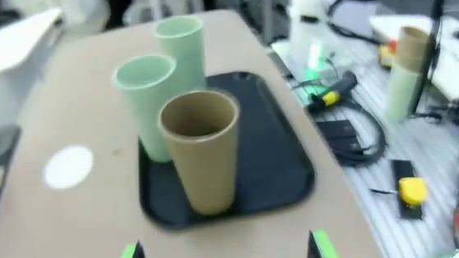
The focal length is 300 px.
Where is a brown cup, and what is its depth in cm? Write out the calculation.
Pixel: (201, 152)
Edge pixels: (168, 150), (237, 153)
Size in pixels = sqrt((237 - 168)^2 + (153 - 150)^2) = 69 px
Actual size ≈ 7.7 cm
Depth = focal length * actual size / size in pixels = 300 * 7.7 / 69 = 33.5 cm
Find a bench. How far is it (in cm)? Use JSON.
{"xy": [393, 152], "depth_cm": 63.4}
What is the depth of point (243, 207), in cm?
41.5
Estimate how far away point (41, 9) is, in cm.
317.8
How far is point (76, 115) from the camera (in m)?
0.614
